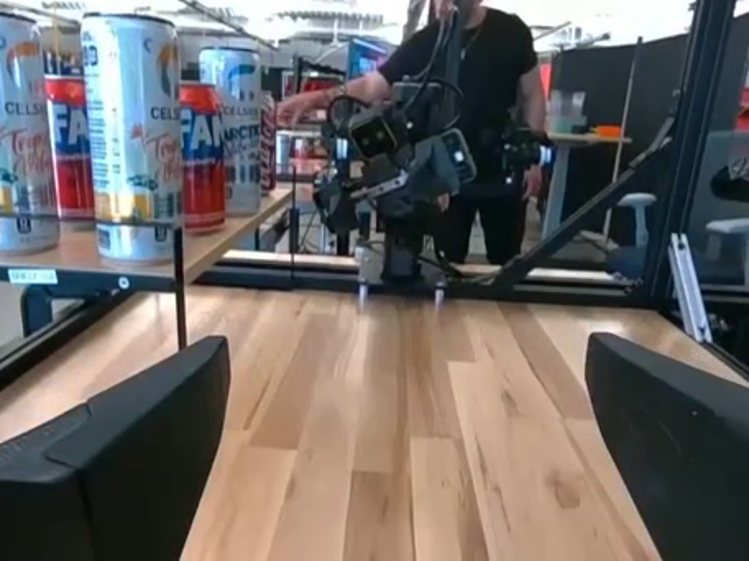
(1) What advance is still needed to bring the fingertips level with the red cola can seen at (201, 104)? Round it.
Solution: The red cola can seen at (201, 104): 0.35 meters.
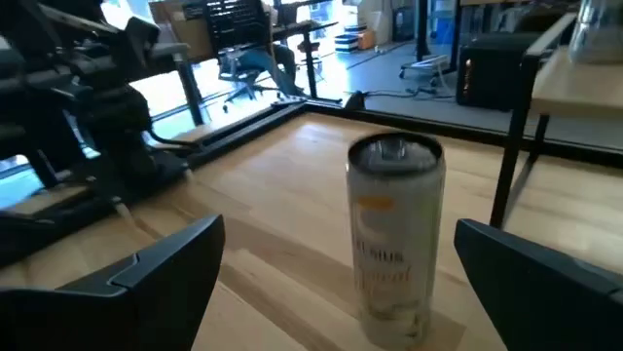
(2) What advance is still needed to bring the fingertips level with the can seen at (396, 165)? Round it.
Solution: The can seen at (396, 165): 0.07 meters.
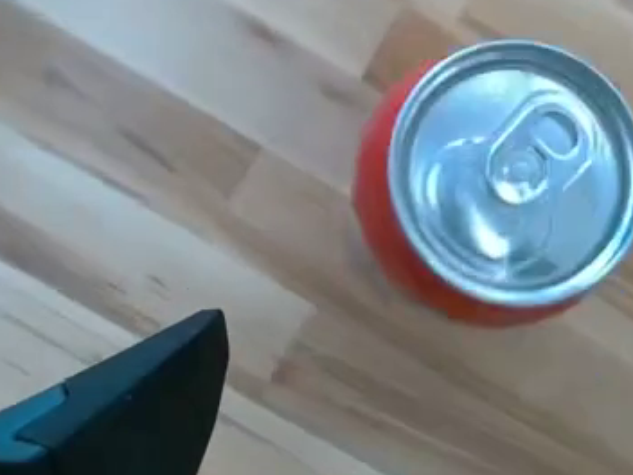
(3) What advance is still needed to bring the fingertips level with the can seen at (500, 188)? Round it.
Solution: The can seen at (500, 188): 0.02 meters.
